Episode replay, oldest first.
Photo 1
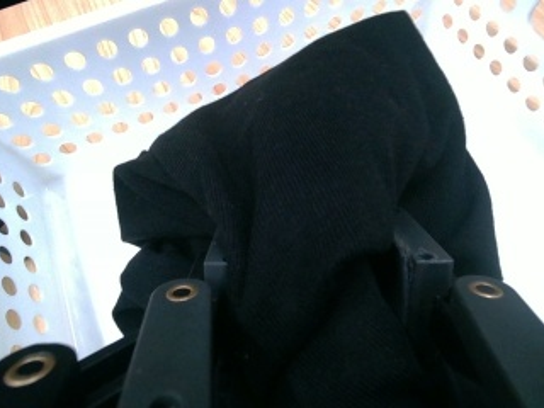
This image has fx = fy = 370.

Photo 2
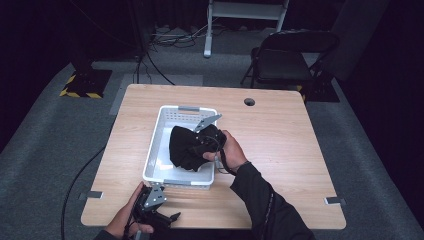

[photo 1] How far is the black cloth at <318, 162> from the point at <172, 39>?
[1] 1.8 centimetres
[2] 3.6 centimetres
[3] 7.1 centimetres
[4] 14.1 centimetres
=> [4]
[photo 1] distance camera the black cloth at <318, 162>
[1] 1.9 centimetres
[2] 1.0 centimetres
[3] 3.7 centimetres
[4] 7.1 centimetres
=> [4]
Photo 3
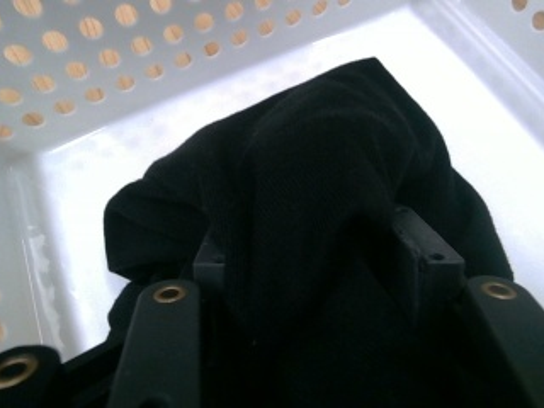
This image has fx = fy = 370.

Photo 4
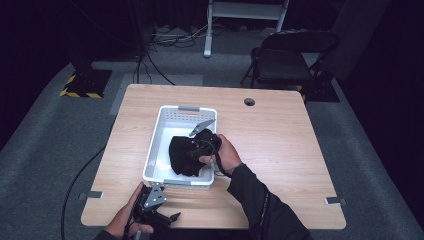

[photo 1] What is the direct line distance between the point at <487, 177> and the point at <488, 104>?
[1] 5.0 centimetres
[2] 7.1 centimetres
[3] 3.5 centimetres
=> [1]
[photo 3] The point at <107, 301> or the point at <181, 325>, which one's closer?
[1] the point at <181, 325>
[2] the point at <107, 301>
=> [1]
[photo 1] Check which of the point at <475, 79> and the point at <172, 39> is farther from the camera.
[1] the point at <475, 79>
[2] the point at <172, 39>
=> [1]
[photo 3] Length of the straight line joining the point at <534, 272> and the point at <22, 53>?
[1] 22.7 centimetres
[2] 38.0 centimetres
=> [1]
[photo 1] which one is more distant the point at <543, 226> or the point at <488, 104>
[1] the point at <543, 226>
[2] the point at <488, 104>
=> [2]
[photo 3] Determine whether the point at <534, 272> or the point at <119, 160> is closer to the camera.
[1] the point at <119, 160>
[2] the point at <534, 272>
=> [2]
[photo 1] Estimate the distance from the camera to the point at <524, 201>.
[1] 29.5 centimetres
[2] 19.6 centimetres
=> [2]
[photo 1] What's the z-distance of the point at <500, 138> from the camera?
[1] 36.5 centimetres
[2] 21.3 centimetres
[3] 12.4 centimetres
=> [2]
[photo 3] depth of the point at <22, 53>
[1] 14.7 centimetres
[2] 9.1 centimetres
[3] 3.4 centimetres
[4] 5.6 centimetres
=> [1]
